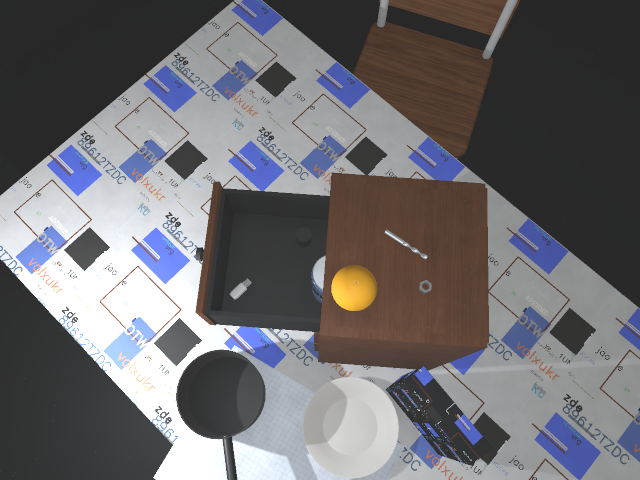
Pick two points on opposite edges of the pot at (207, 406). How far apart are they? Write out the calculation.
Physical size ≈ 20.2 cm
Endpoints: (176, 395), (252, 423)
Apparent size = √((252 - 176)² + (423 - 395)²) = 81 px
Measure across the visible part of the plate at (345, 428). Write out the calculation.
Physical size ≈ 23.1 cm
Endpoints: (303, 428), (398, 428)
Apparent size = 398 - 303 = 95 px
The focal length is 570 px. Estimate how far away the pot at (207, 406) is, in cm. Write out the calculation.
Depth = focal length × physical size / apparent size = 570 × 20.2 / 81 = 142.1 cm
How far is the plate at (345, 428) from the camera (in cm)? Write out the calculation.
Depth = focal length × physical size / apparent size = 570 × 23.1 / 95 = 138.6 cm
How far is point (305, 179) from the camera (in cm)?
159.5
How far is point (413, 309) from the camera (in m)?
0.971
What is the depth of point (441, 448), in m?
1.275
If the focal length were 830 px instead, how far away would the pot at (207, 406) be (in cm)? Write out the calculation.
Depth = focal length × physical size / apparent size = 830 × 20.2 / 81 = 207.0 cm
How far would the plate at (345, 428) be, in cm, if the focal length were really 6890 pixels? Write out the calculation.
Depth = focal length × physical size / apparent size = 6890 × 23.1 / 95 = 1675.4 cm
